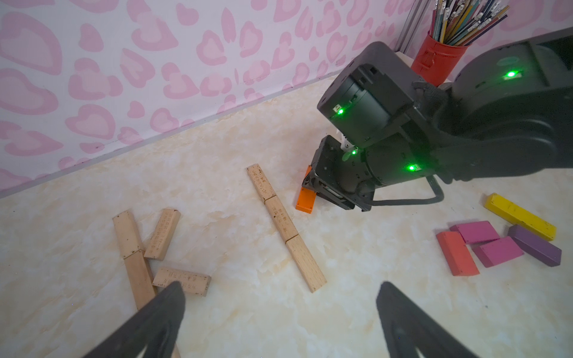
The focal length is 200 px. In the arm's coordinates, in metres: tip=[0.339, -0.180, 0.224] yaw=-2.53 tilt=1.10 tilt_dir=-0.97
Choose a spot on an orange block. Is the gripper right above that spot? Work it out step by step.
Orange block: pixel (305, 200)
Going straight down, the gripper lands at: (278, 318)
Gap right in the picture: about 0.043 m
Gap up in the picture: about 0.149 m
Picture right, in the arm's axes = (cos(yaw), sin(yaw)) = (cos(-2.53), sin(-2.53)) = (-0.819, -0.574)
Picture up, in the arm's axes = (-sin(yaw), cos(yaw)) = (0.574, -0.819)
Move = gap right * picture right + gap up * picture up = 0.043 * (-0.819, -0.574) + 0.149 * (0.574, -0.819) = (0.050, -0.147) m
New position = tip + move = (0.339, -0.180) + (0.050, -0.147) = (0.389, -0.327) m
Length of the move = sqrt(0.050^2 + (-0.147)^2) = 0.155 m
Lined up (within 0.02 m)? 0.155 >= 0.02, so no
